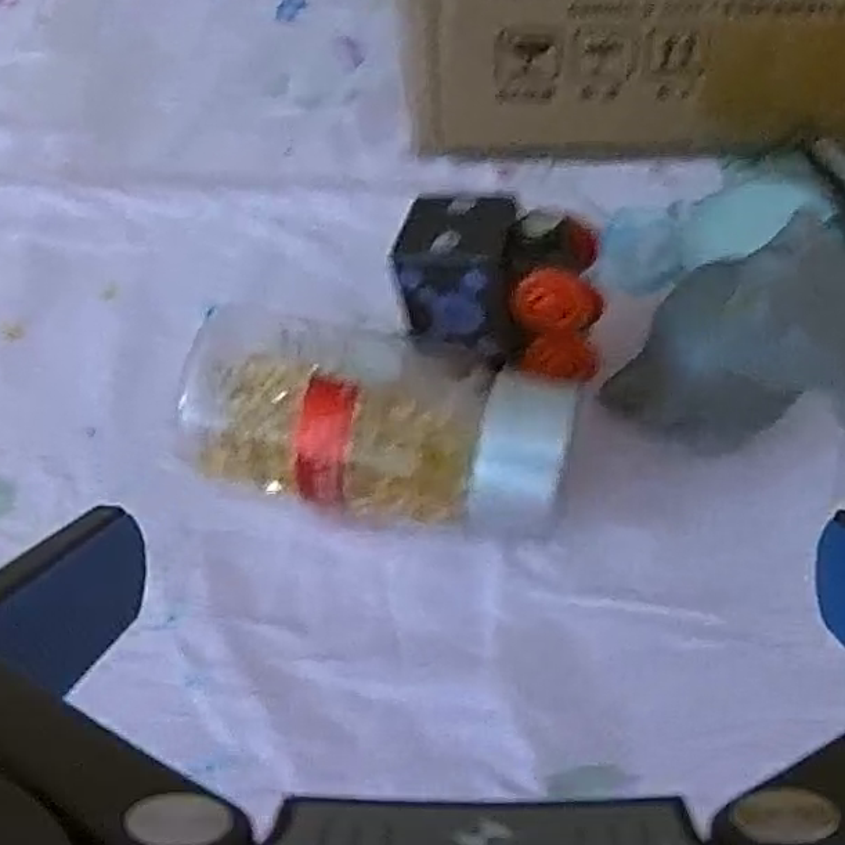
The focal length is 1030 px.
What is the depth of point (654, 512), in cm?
25.8
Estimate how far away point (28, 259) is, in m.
0.32
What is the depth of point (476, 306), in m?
0.26
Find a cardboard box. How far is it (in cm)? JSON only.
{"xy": [704, 3], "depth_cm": 31.1}
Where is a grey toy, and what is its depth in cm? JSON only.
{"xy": [751, 333], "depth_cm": 23.2}
